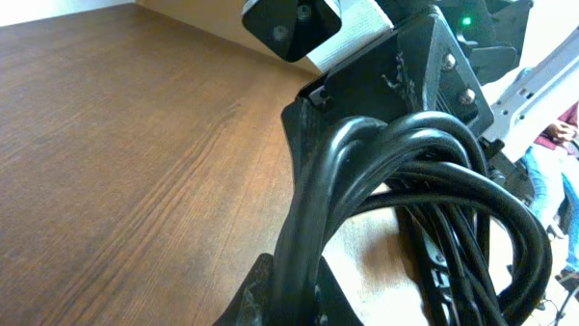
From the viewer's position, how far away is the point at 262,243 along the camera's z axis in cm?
36.0

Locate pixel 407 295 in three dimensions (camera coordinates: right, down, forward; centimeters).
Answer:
(14.1, 15.9, 37.1)

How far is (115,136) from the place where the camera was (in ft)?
1.367

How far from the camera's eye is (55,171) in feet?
1.120

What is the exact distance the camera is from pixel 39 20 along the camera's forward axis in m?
0.602

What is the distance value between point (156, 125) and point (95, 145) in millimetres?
92

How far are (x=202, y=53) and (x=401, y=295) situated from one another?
66.4cm

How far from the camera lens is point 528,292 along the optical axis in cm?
11.2

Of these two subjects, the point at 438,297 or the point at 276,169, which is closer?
the point at 438,297

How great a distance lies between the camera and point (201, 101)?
567 mm

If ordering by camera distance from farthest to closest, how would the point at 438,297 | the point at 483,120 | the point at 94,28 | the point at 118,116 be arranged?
the point at 94,28 → the point at 118,116 → the point at 438,297 → the point at 483,120

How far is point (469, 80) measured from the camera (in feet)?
0.495

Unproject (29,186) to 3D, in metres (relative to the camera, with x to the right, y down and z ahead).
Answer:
(-0.260, 0.024, 0.317)

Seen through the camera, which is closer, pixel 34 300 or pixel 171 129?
pixel 34 300

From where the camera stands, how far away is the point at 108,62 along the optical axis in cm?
56.9

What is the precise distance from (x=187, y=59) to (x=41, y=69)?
0.915 feet

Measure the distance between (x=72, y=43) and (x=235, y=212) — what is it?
0.473 metres

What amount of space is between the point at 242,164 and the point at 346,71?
0.308 metres

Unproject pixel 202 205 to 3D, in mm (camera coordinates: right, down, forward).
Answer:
(-102, 51, 374)

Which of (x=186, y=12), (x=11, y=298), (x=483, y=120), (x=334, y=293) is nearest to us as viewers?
(x=334, y=293)

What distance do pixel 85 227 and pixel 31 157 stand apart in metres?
0.116

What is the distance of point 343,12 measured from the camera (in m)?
0.171

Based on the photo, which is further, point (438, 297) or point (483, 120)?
point (438, 297)
